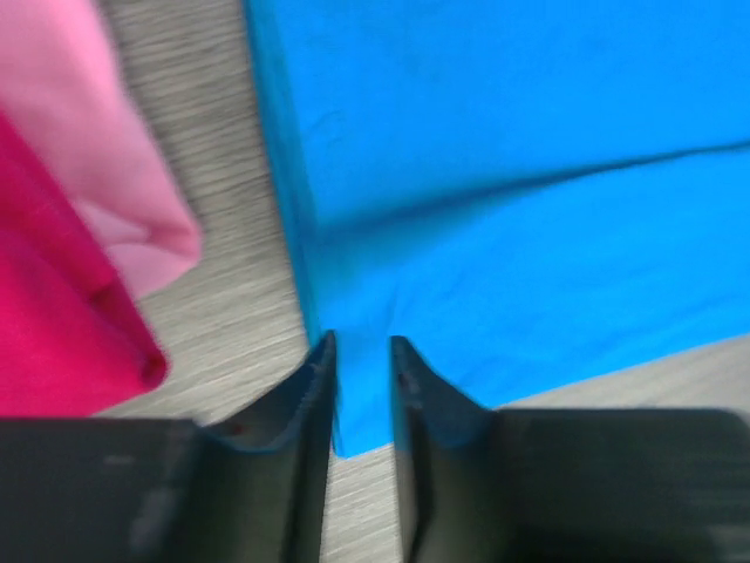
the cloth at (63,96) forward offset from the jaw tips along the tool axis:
1.7 in.
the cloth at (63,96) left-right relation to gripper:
Left.
